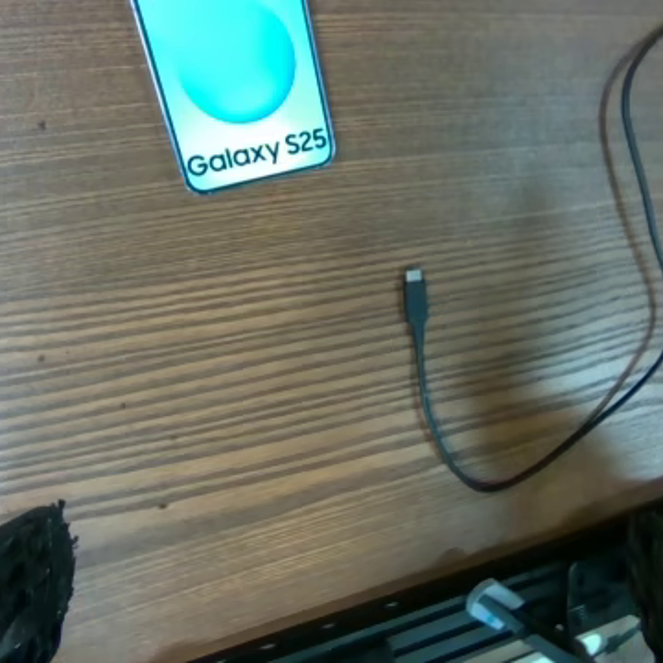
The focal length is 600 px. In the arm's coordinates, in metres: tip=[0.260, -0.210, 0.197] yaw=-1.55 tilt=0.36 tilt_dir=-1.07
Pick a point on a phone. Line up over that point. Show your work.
Phone: pixel (232, 83)
Going straight down, the gripper lands at: (219, 281)
Offset right in the picture ≈ 0.010 m
Offset up in the picture ≈ 0.089 m
Picture right, in the arm's axes = (cos(yaw), sin(yaw)) = (cos(-1.55), sin(-1.55)) = (0.021, -1.000)
Picture up, in the arm's axes = (-sin(yaw), cos(yaw)) = (1.000, 0.021)
Move = offset right × picture right + offset up × picture up = 0.010 × (0.021, -1.000) + 0.089 × (1.000, 0.021) = (0.089, -0.008) m
Target = tip + move = (0.260, -0.210) + (0.089, -0.008) = (0.349, -0.218) m
Distance to move = √(0.089² + (-0.008)²) = 0.089 m
Lined up before moving (within 0.02 m)? 0.089 ≥ 0.02, so no
